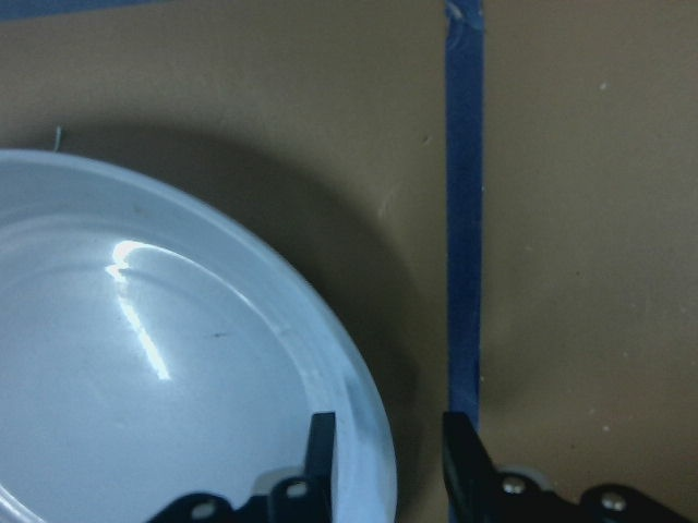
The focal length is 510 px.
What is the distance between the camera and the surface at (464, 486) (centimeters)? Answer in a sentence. Along the camera's viewing axis, the surface at (464, 486) is 12.6 cm out.
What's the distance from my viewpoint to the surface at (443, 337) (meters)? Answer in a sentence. The camera is separated from the surface at (443, 337) by 0.158 m.
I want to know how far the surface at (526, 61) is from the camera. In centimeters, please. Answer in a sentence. From the lens, the surface at (526, 61) is about 12.9 cm away.
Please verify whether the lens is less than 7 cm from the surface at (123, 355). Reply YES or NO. NO
